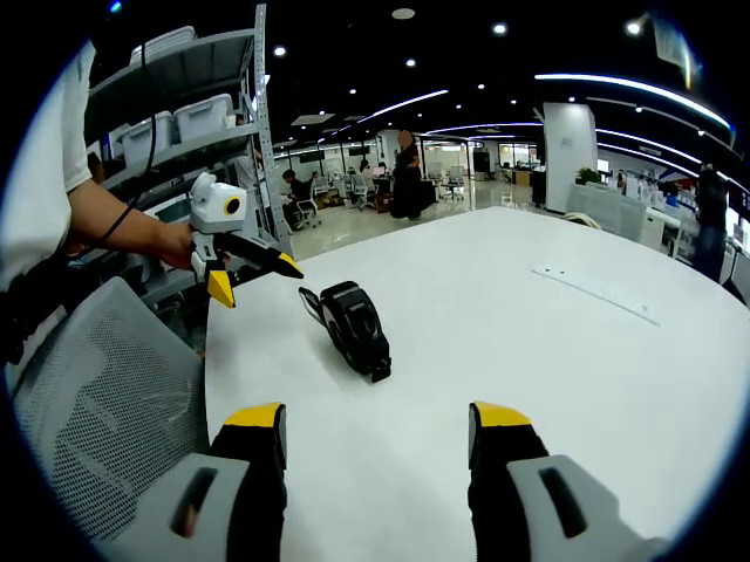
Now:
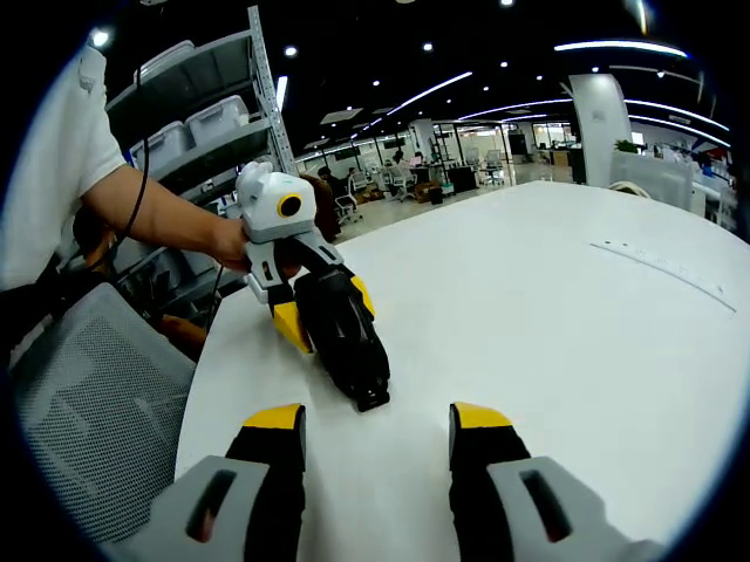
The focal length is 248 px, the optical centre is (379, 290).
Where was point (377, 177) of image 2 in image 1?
[339, 183]
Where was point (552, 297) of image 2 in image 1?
[498, 310]
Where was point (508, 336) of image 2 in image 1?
[465, 335]
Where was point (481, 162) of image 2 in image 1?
[442, 177]
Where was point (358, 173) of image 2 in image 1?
[320, 178]
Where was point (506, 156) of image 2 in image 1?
[469, 172]
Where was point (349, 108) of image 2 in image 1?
[322, 112]
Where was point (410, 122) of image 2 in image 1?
[378, 131]
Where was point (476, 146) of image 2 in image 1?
[440, 161]
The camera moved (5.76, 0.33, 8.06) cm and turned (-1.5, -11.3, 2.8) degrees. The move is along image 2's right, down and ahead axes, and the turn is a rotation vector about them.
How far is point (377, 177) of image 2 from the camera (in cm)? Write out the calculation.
In image 1: (339, 183)
Lens distortion: too large to triangulate
Estimated depth ≈ 553.4 cm
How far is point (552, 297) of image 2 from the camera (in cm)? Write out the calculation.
In image 1: (498, 310)
Lens distortion: too large to triangulate
Estimated depth ≈ 20.6 cm
